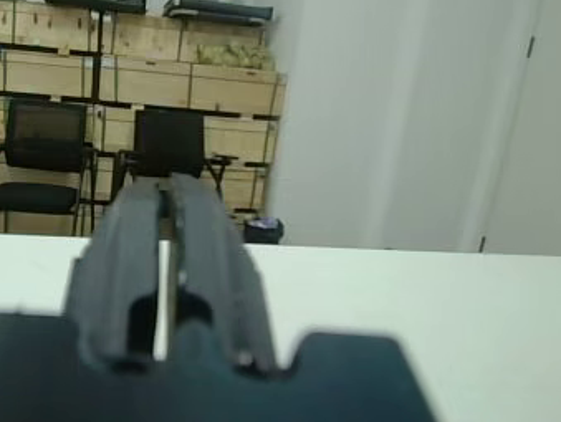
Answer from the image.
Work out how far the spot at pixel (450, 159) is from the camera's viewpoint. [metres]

3.29m

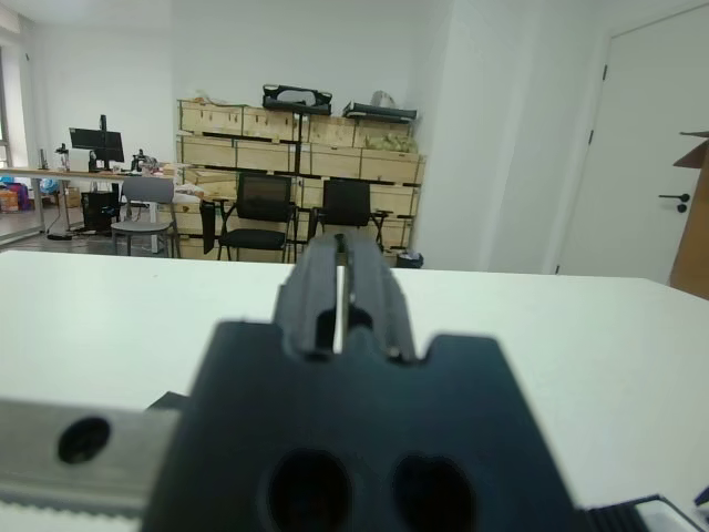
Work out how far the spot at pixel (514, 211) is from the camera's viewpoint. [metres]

2.90m

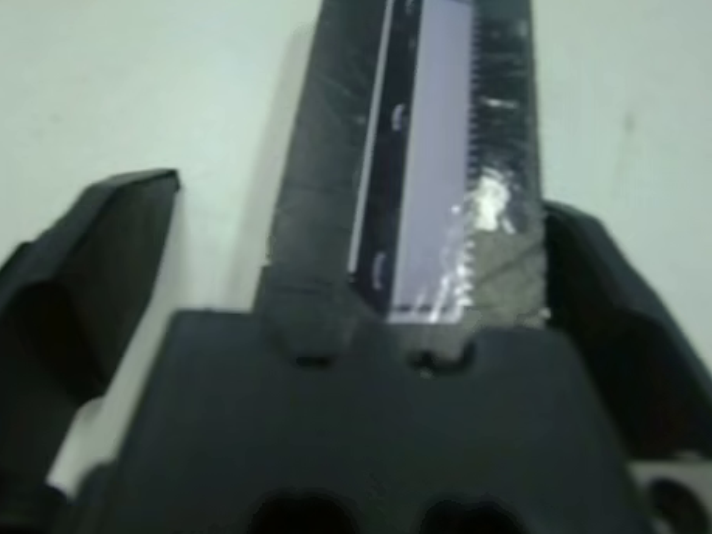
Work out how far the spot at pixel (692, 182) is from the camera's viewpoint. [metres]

0.13m

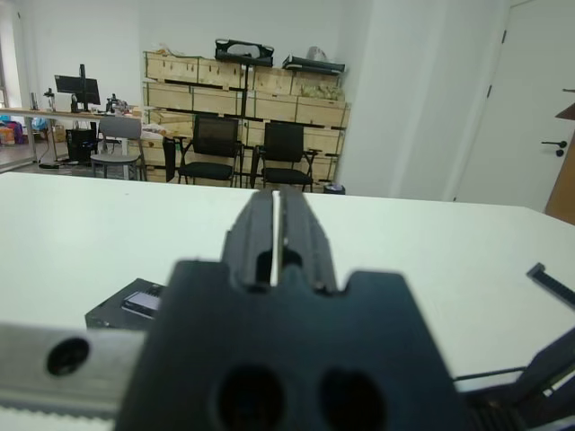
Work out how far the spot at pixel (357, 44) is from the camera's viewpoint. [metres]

2.68m

